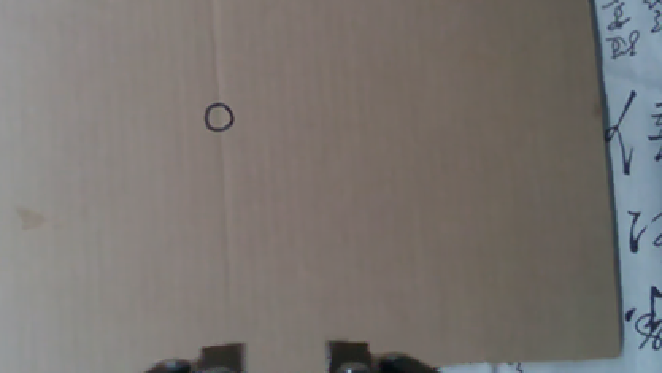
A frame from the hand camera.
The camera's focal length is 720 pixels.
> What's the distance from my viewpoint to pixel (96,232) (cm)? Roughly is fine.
Its depth is about 41 centimetres.
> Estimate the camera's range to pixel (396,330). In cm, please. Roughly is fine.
About 42 centimetres.
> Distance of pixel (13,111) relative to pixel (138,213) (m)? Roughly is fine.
Somewhere around 0.09 metres.
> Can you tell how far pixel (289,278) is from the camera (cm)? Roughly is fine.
Its depth is about 42 centimetres.
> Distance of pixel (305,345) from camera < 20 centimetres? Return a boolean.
False
